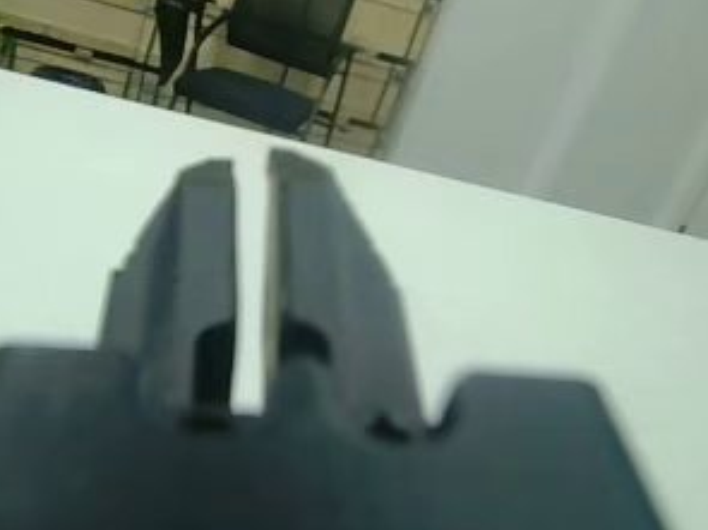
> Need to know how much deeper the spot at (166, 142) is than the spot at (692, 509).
0.2 m.
